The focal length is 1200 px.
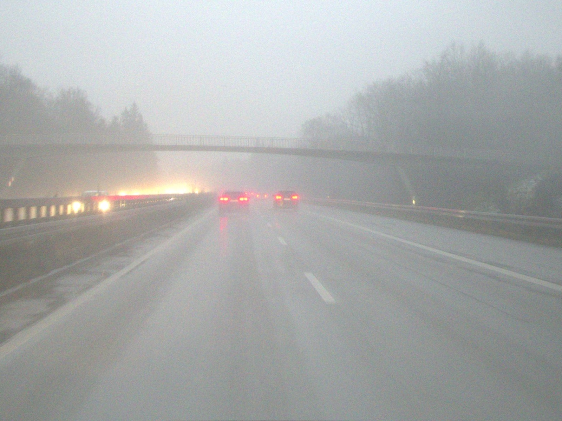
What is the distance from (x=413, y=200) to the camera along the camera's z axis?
6731 cm

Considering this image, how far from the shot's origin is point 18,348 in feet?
38.0

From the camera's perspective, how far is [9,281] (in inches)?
687

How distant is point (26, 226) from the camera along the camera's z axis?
940 inches

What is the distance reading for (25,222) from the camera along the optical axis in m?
23.9

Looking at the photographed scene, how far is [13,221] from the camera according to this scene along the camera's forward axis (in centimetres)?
2248

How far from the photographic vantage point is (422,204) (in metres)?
67.2

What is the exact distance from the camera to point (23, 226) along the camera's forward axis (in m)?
23.7
